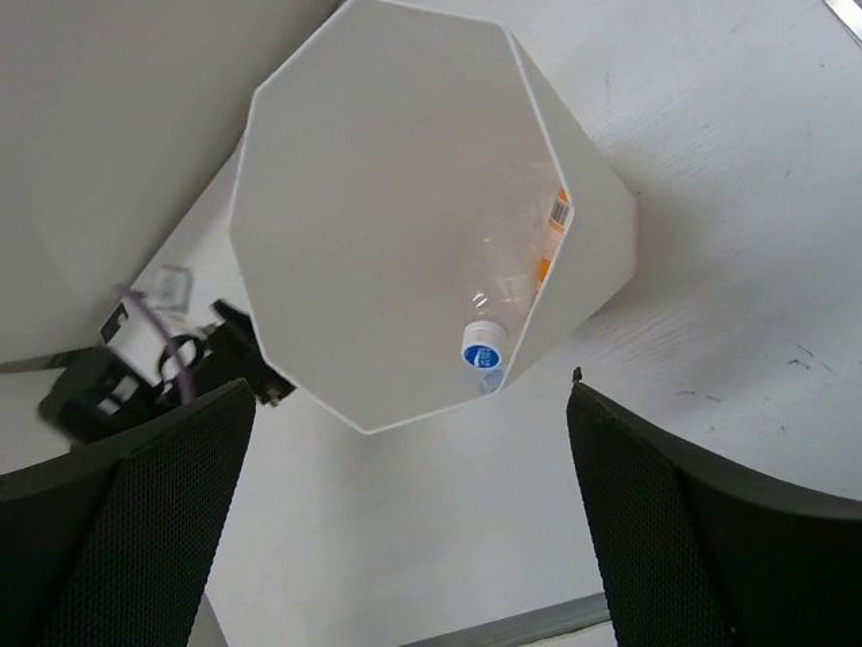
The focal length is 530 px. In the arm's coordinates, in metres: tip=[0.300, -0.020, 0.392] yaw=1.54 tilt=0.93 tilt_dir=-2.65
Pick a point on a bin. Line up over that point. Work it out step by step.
Bin: pixel (379, 134)
Going straight down, the gripper lands at: (661, 310)
Gap right in the picture ≈ -0.145 m
Gap up in the picture ≈ 0.123 m
Picture right, in the arm's axes = (cos(yaw), sin(yaw)) = (cos(1.54), sin(1.54)) = (0.031, 1.000)
Picture up, in the arm's axes = (-sin(yaw), cos(yaw)) = (-1.000, 0.031)
Move = gap right * picture right + gap up * picture up = -0.145 * (0.031, 1.000) + 0.123 * (-1.000, 0.031) = (-0.127, -0.141) m
Target = tip + move = (0.300, -0.020) + (-0.127, -0.141) = (0.173, -0.161) m
Distance to move = sqrt((-0.127)^2 + (-0.141)^2) = 0.190 m
Lined up to begin with (within 0.02 m)? 0.190 >= 0.02, so no
